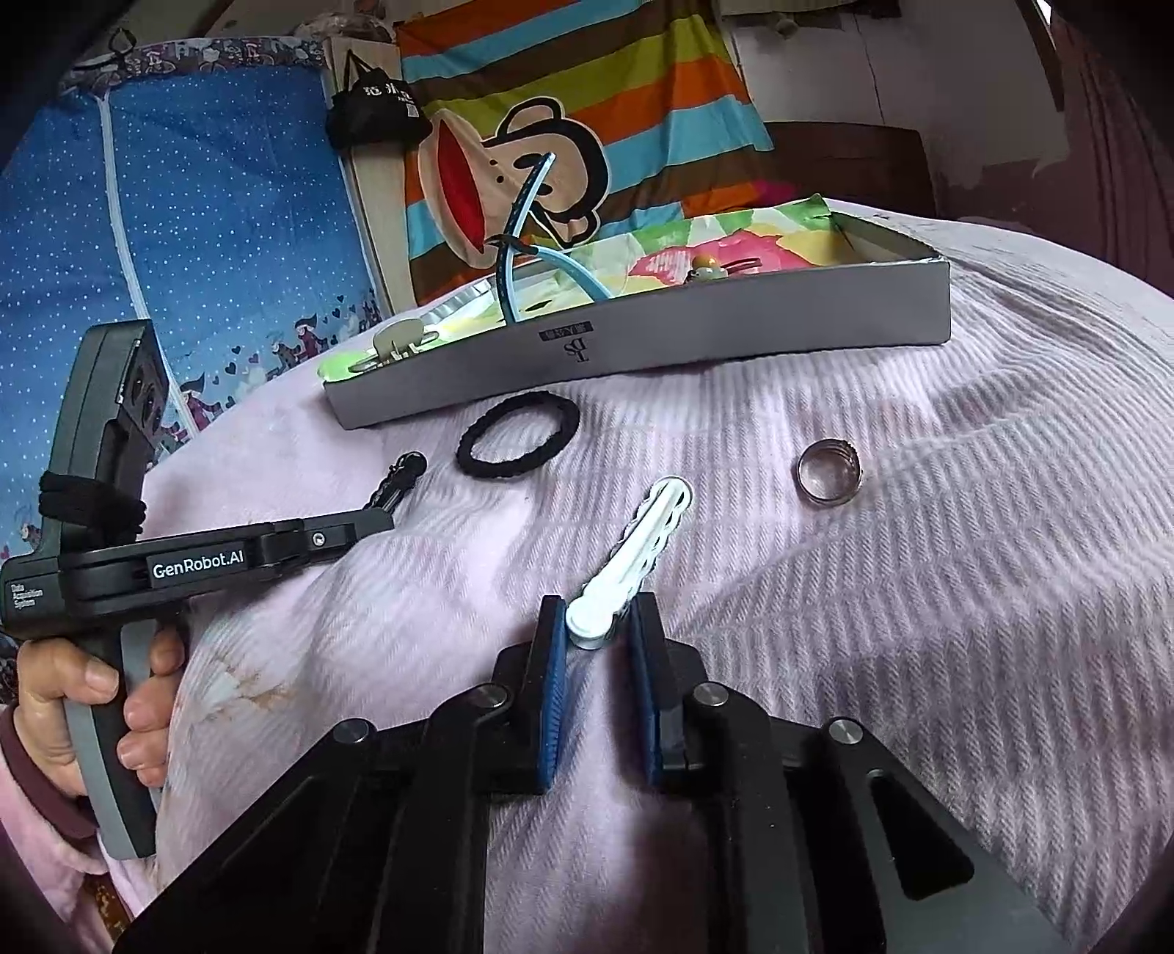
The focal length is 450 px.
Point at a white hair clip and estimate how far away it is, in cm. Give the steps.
Location: (637, 560)
Edges: (611, 550), (649, 575)
Size in the image = √((649 − 611)² + (575 − 550)²) = 45 px
Real size ≈ 1.2 cm
Distance = focal length × real size ÷ size in the image = 450 × 1.2 ÷ 45 = 12.0 cm
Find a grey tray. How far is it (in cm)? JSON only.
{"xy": [734, 331], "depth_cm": 16.0}
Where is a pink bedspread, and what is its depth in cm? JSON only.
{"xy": [954, 588], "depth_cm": 6.2}
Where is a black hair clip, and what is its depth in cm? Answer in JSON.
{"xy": [400, 478], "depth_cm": 19.5}
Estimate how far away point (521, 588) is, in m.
0.124
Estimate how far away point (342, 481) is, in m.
0.211
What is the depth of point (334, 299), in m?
1.010
